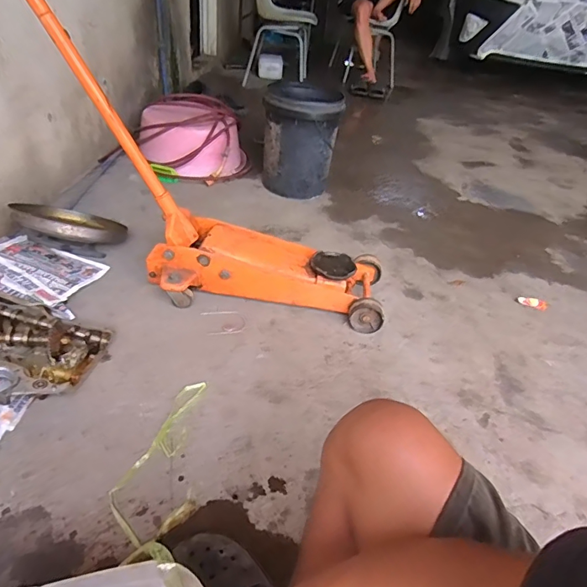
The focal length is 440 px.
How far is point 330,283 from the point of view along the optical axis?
1.21 m

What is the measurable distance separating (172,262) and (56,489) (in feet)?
1.97

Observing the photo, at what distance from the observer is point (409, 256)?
162.4 centimetres

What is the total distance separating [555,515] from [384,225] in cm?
121.4

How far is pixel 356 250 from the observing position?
1.63 m

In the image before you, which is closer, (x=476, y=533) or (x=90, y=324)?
(x=476, y=533)

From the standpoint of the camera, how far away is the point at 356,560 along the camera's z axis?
352mm

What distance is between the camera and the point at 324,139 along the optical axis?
168.2 centimetres

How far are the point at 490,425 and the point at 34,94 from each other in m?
1.58

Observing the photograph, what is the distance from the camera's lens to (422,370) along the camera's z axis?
3.769 ft

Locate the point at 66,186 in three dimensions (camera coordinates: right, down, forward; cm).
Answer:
(-83.4, -39.3, 162.4)

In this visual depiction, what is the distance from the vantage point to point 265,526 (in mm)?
781

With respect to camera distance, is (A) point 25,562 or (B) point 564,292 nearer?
(A) point 25,562

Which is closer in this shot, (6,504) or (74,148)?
(6,504)

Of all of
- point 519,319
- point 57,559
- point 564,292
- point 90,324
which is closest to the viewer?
point 57,559

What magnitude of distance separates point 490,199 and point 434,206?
389 millimetres

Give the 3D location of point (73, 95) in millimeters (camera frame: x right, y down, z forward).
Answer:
(-773, -693, 1558)

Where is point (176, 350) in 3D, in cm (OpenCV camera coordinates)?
(-29.1, 14.2, 108.8)

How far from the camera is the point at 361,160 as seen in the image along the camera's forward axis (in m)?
2.31

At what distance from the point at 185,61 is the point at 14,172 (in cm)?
159.9

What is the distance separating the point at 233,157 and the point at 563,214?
4.926ft

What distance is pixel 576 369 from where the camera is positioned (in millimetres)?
1188

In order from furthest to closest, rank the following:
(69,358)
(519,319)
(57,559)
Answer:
(519,319) > (69,358) > (57,559)
